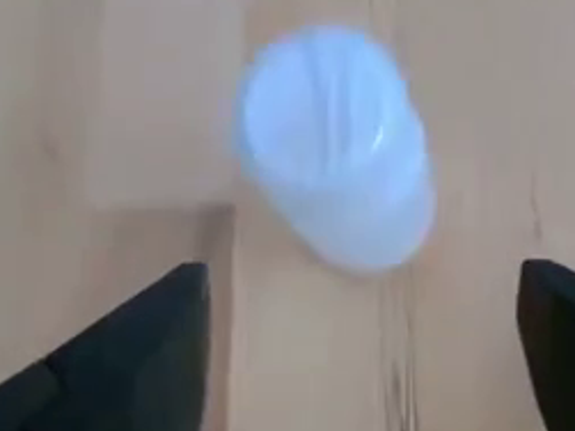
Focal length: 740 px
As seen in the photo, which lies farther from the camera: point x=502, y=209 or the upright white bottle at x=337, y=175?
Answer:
Point x=502, y=209 sits farther back.
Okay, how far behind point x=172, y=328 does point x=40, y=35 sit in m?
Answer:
Roughly 0.134 m farther from the camera.
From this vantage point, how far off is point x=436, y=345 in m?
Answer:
Point x=436, y=345 sits about 0.167 m away.
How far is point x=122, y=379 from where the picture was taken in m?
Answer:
Approximately 0.071 m.
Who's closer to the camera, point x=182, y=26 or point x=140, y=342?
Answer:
That would be point x=140, y=342.
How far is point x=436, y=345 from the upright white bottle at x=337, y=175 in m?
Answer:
It's about 0.063 m.
